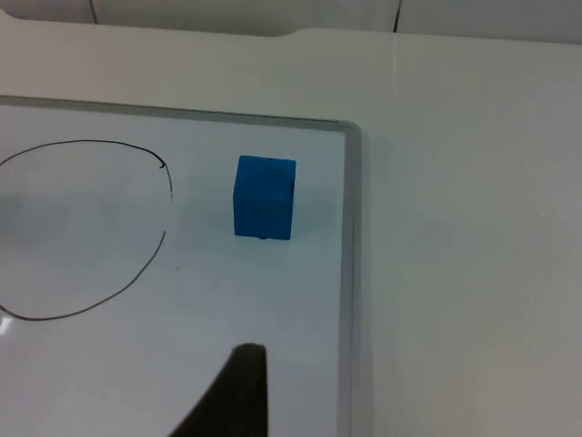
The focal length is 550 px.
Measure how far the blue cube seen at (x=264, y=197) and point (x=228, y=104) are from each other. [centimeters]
21cm or so.
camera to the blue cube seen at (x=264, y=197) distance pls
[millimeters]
It's roughly 442mm from the lens.
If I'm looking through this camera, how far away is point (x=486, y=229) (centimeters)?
Its depth is about 50cm.
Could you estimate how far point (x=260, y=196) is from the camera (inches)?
Estimated at 17in.
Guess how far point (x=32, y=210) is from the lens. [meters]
Point (x=32, y=210) sits about 0.49m away.
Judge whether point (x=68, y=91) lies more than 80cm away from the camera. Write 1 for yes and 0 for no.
0
